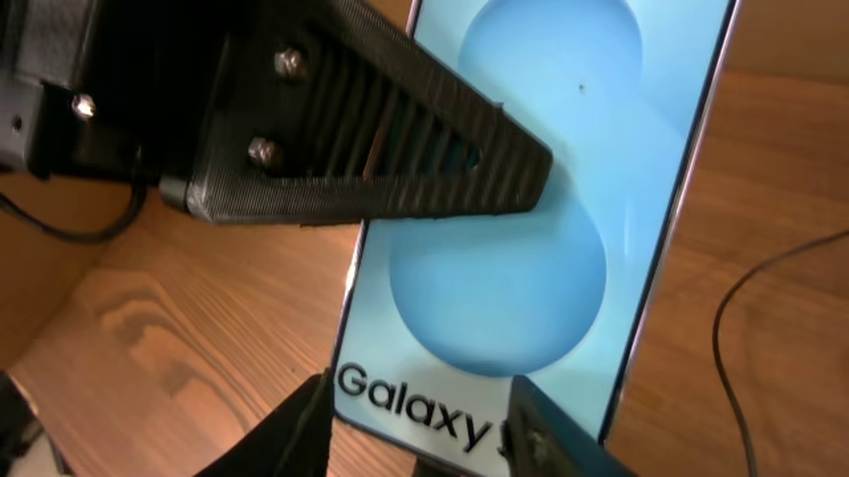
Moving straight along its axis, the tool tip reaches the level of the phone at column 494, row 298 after 1.6 cm.
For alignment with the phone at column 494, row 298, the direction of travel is right.
